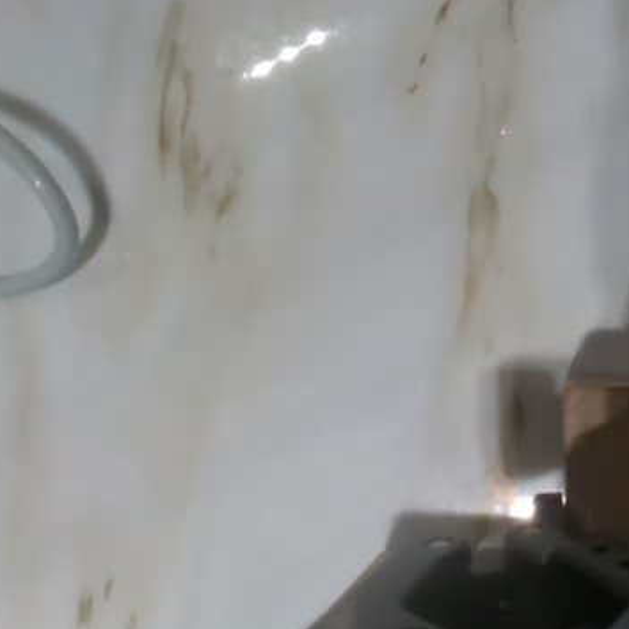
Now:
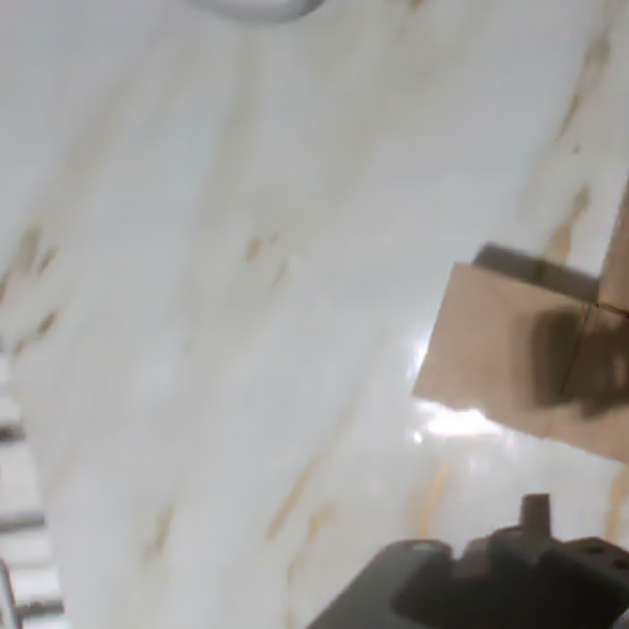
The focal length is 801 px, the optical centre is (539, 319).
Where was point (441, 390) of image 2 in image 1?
out of view
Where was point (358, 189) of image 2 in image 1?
[203, 483]
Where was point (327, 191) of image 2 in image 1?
[163, 497]
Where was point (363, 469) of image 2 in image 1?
out of view
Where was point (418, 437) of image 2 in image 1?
out of view
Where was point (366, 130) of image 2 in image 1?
[196, 400]
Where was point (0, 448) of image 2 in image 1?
out of view
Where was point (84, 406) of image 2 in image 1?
out of view
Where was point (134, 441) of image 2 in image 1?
out of view
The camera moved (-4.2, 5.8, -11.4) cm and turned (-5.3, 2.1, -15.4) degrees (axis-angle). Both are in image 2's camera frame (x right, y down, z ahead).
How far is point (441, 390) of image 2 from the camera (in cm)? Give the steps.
Match in image 1: out of view, so can't triangulate
Estimated depth: about 32.1 cm
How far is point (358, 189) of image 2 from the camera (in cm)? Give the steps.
Match in image 1: (203, 483)
Lens distortion: small
Without the rotation = (203, 483) rotated by (5.3, -2.1, 15.4) degrees = (150, 311)
Disparity in x = 150 - 358 = -208 px
Pixels from centre = 150 - 539 = -389 px
Depth = (focal length * move right - pixels from centre * move ahead) / disparity = (801 * (-4.2) - (-389) * (-11.4)) / (-208) = (-3364.2 - 4434.6) / (-208) = -7798.8 / (-208) = 37.5 cm
